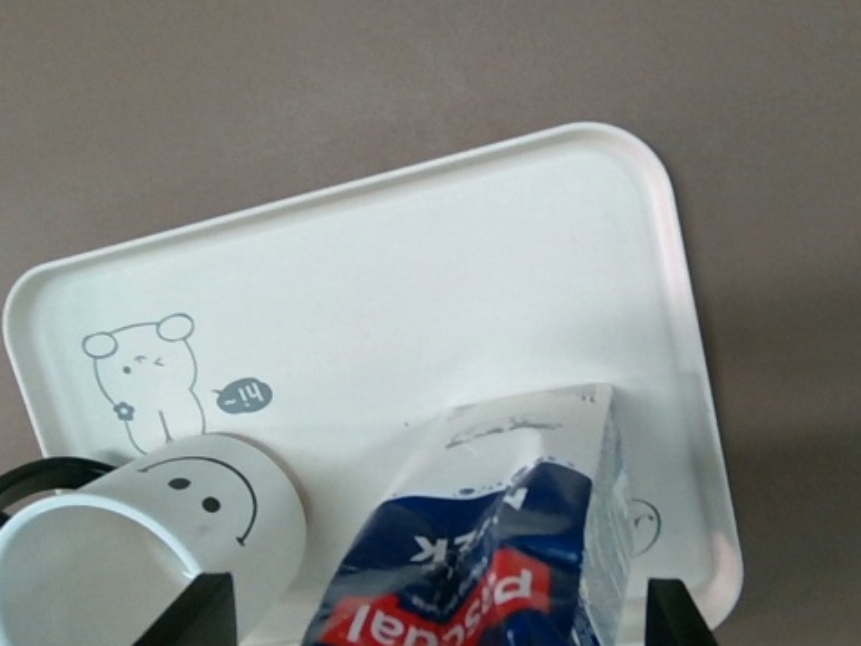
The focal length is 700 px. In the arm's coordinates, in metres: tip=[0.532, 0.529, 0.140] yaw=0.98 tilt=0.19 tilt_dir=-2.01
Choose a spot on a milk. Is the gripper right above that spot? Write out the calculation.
Milk: at (473, 592)
Where the gripper would land: (447, 596)
Offset right in the picture ≈ 0.009 m
Offset up in the picture ≈ 0.011 m
Picture right, in the arm's axes = (cos(yaw), sin(yaw)) = (cos(0.98), sin(0.98)) = (0.557, 0.830)
Picture up, in the arm's axes = (-sin(yaw), cos(yaw)) = (-0.830, 0.557)
Move = offset right × picture right + offset up × picture up = 0.009 × (0.557, 0.830) + 0.011 × (-0.830, 0.557) = (-0.004, 0.014) m
Target = tip + move = (0.532, 0.529) + (-0.004, 0.014) = (0.528, 0.543) m
Length of the move = √((-0.004)² + 0.014²) = 0.015 m
Lined up (within 0.02 m)? 0.015 < 0.02, so yes
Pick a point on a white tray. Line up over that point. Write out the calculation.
White tray: at (453, 267)
Where the gripper would land: (447, 596)
Offset right in the picture ≈ -0.030 m
Offset up in the picture ≈ 0.071 m
Picture right, in the arm's axes = (cos(yaw), sin(yaw)) = (cos(0.98), sin(0.98)) = (0.557, 0.830)
Picture up, in the arm's axes = (-sin(yaw), cos(yaw)) = (-0.830, 0.557)
Move = offset right × picture right + offset up × picture up = -0.030 × (0.557, 0.830) + 0.071 × (-0.830, 0.557) = (-0.076, 0.015) m
Target = tip + move = (0.532, 0.529) + (-0.076, 0.015) = (0.456, 0.544) m
Length of the move = √((-0.076)² + 0.015²) = 0.077 m
Lined up before moving (within 0.02 m)? 0.077 ≥ 0.02, so no
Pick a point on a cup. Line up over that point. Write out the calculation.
Cup: at (129, 556)
Where the gripper would land: (447, 596)
Offset right in the picture ≈ -0.180 m
Offset up in the picture ≈ -0.057 m, ignoring height (the point only appears above the landing spot because of the viewpoint)
Picture right, in the arm's axes = (cos(yaw), sin(yaw)) = (cos(0.98), sin(0.98)) = (0.557, 0.830)
Picture up, in the arm's axes = (-sin(yaw), cos(yaw)) = (-0.830, 0.557)
Move = offset right × picture right + offset up × picture up = -0.180 × (0.557, 0.830) + (-0.057) × (-0.830, 0.557) = (-0.053, -0.181) m
Target = tip + move = (0.532, 0.529) + (-0.053, -0.181) = (0.479, 0.348) m
Length of the move = √((-0.053)² + (-0.181)²) = 0.189 m
Lined up before moving (within 0.02 m)? 0.189 ≥ 0.02, so no
